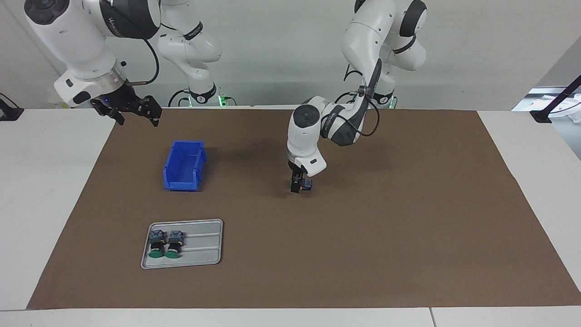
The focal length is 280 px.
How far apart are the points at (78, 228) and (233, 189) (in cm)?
50.3
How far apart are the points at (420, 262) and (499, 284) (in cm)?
23.1
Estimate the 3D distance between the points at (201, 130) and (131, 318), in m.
0.693
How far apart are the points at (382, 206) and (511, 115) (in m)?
0.821
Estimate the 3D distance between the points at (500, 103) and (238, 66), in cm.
196.9
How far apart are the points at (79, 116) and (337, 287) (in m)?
1.246
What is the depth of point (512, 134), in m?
1.197
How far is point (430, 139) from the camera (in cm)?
115.3
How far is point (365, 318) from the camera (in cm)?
77.2
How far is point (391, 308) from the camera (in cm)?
78.6
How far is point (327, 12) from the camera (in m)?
1.518
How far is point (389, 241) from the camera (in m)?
0.902
